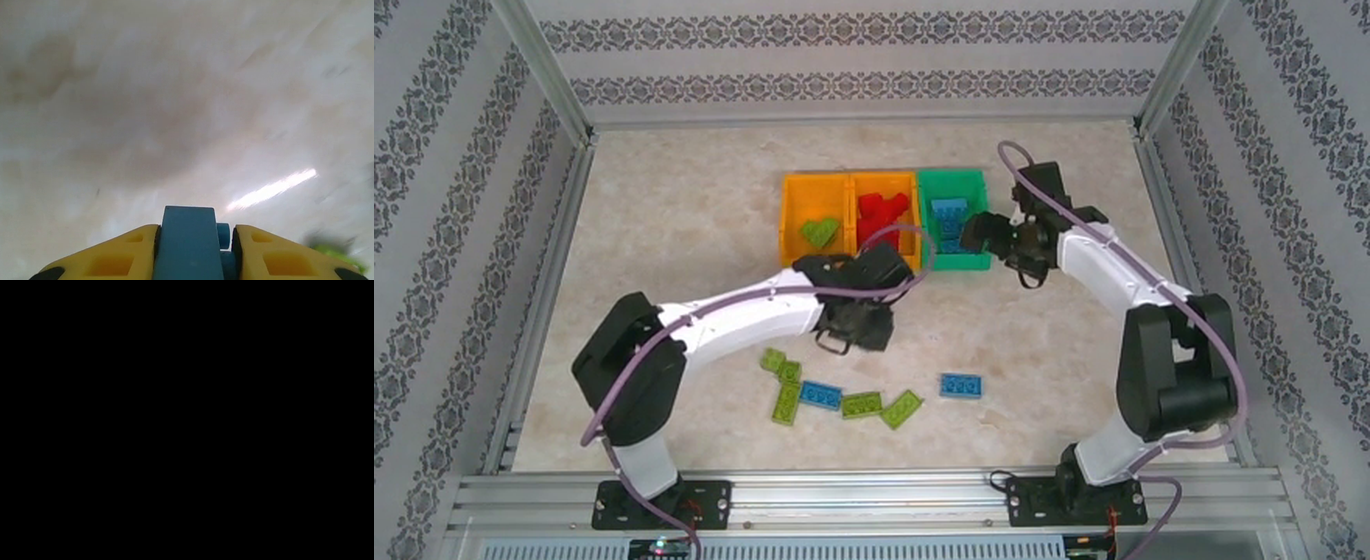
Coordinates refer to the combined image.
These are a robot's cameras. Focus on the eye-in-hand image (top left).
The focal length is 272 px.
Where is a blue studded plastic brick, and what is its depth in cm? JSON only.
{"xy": [187, 248], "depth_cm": 7.6}
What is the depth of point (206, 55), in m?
0.149
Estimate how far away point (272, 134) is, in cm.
16.0
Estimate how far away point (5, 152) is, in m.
0.146
